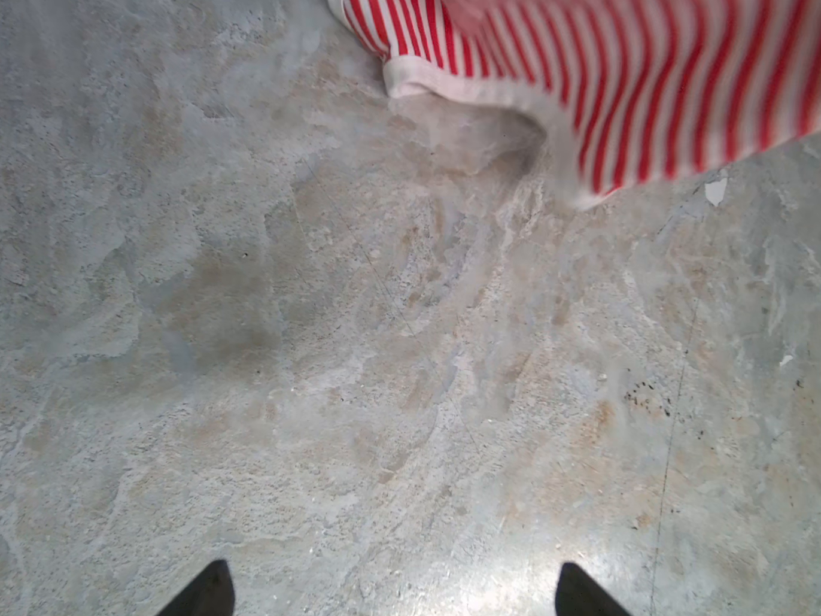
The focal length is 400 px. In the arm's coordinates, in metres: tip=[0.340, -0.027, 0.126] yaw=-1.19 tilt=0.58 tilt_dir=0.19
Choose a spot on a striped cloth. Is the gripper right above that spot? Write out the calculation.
Striped cloth: pixel (666, 77)
Going straight down, the gripper lands at: (361, 476)
Offset right in the picture ≈ 0.116 m
Offset up in the picture ≈ 0.158 m
Picture right, in the arm's axes = (cos(yaw), sin(yaw)) = (cos(-1.19), sin(-1.19)) = (0.372, -0.928)
Picture up, in the arm's axes = (-sin(yaw), cos(yaw)) = (0.928, 0.372)
Move = offset right × picture right + offset up × picture up = 0.116 × (0.372, -0.928) + 0.158 × (0.928, 0.372) = (0.190, -0.049) m
New position = tip + move = (0.340, -0.027) + (0.190, -0.049) = (0.530, -0.076) m
Length of the move = √(0.190² + (-0.049)²) = 0.196 m
Lined up (within 0.02 m)? 0.196 ≥ 0.02, so no
